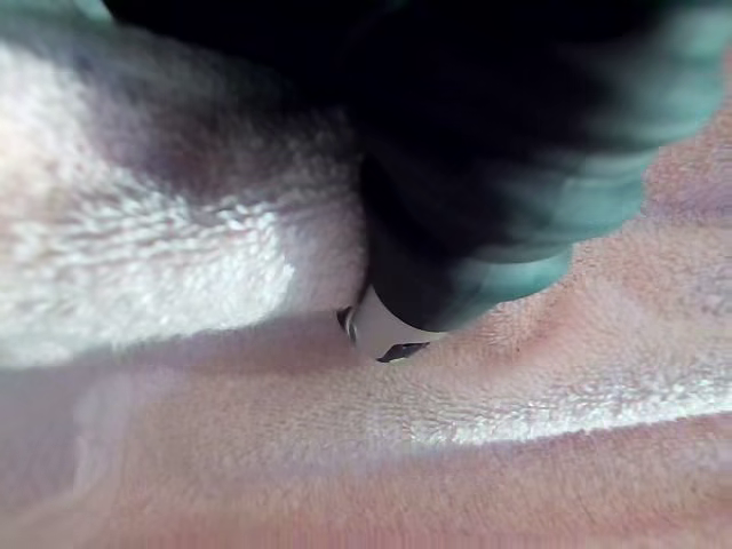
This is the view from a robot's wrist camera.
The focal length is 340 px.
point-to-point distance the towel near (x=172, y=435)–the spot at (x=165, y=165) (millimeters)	106
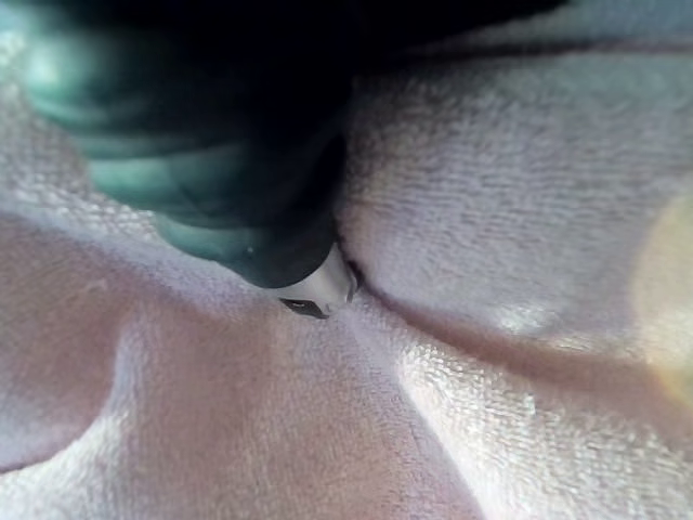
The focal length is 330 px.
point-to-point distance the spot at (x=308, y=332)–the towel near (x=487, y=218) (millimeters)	58
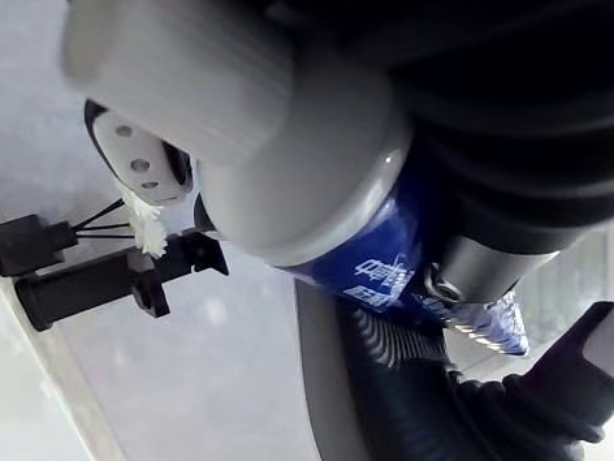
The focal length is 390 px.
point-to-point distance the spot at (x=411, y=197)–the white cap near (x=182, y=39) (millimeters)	48
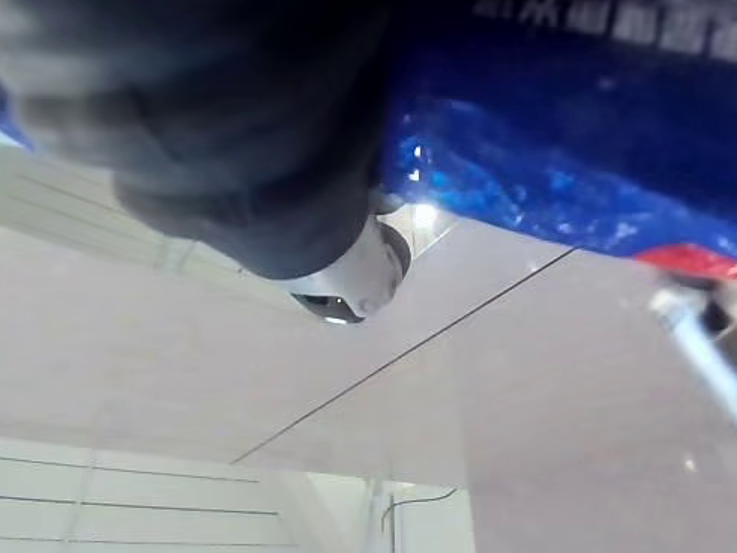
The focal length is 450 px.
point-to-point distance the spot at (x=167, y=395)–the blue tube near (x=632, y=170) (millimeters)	749
